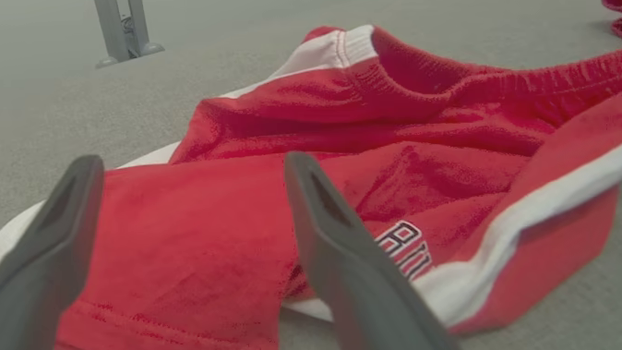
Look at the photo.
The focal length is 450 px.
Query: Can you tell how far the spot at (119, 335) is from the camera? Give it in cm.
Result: 18 cm
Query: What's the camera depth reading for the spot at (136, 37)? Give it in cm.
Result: 65 cm
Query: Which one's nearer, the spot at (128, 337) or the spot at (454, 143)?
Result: the spot at (128, 337)
